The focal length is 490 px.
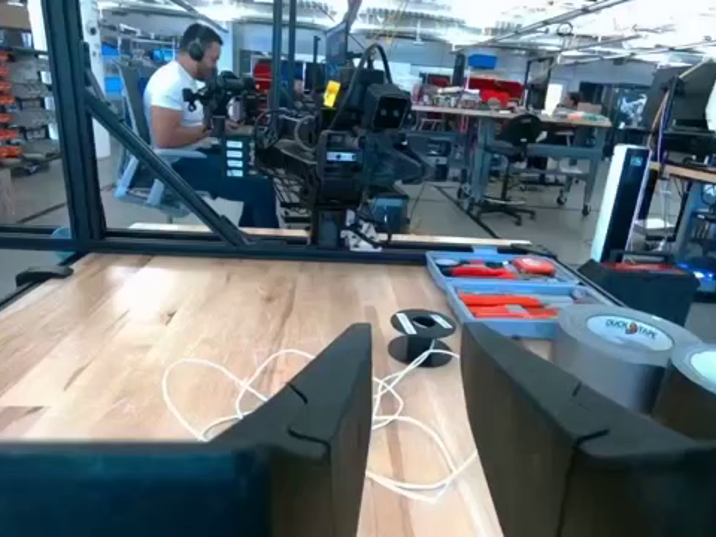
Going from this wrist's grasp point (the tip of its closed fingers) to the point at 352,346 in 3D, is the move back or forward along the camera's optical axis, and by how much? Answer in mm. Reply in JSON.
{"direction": "back", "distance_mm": 20}

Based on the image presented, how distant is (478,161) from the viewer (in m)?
4.887

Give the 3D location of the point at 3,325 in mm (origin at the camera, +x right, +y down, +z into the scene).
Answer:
(-362, 59, 502)

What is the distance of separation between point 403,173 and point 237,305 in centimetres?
25.5

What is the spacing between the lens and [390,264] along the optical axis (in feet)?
2.530

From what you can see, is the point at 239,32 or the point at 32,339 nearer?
the point at 32,339

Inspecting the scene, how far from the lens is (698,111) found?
3.496 metres

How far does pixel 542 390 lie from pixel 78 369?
462 millimetres

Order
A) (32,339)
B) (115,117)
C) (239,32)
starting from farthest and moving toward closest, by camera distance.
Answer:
1. (239,32)
2. (115,117)
3. (32,339)

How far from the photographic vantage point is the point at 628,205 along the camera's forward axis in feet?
7.939

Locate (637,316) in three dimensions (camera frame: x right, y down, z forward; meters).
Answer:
(0.299, 0.052, 0.502)

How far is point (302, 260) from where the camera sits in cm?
76.0

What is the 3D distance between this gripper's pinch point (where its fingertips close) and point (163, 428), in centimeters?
32.3

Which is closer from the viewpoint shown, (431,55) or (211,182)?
(211,182)

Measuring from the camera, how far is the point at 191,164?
2.335 metres

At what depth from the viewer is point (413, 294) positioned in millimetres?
660

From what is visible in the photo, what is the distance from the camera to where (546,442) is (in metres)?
0.064

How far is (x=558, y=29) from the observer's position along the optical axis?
4.834m

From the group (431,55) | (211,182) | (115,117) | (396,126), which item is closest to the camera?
(396,126)

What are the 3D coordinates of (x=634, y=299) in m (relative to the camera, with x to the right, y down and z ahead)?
(1.293, 0.142, 2.197)

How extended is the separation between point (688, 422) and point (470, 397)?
339 millimetres

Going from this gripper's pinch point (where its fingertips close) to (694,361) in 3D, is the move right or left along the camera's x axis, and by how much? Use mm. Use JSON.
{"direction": "right", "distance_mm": 252}

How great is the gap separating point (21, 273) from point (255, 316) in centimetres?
31.2

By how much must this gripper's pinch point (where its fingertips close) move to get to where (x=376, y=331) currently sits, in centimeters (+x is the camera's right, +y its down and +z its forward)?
(0.8, 5.4, 43.6)

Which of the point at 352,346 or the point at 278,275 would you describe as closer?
the point at 352,346

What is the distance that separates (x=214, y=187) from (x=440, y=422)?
2.217 meters

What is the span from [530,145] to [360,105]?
4614mm
